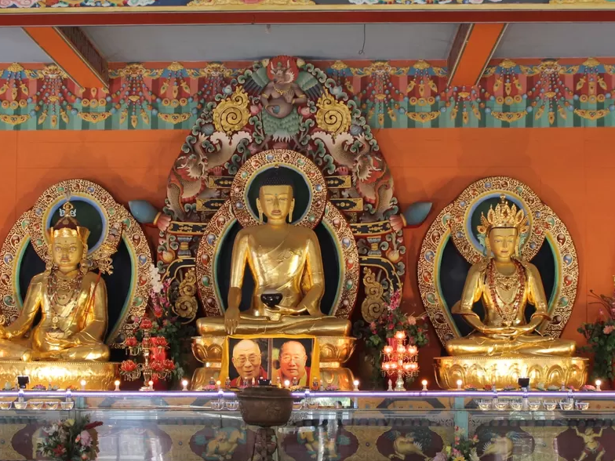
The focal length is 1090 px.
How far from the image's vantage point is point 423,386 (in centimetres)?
888

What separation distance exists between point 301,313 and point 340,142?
68.3 inches

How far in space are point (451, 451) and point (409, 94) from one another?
3.75 meters

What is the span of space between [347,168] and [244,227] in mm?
1152

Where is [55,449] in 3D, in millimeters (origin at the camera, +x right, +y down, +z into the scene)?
(-1971, 1713, 8475)

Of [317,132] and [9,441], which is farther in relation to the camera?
[317,132]

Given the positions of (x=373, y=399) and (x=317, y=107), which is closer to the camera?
(x=373, y=399)

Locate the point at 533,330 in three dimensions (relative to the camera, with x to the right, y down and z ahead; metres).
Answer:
(2.05, 0.91, 9.92)

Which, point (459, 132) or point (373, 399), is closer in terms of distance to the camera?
point (373, 399)

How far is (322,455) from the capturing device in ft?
28.7

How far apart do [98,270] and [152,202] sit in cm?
84

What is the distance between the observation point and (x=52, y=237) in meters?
10.3

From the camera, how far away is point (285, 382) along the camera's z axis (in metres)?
9.29

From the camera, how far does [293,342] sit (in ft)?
30.8

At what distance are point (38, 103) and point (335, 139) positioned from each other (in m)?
2.98

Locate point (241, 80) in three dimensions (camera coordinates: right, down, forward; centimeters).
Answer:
(-64, -146, 1062)

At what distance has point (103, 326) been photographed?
10132 mm

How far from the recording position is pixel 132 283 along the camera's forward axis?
10.5 m

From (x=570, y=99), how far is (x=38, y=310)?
217 inches

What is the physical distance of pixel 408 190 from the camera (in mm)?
10677

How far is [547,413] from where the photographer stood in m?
8.83
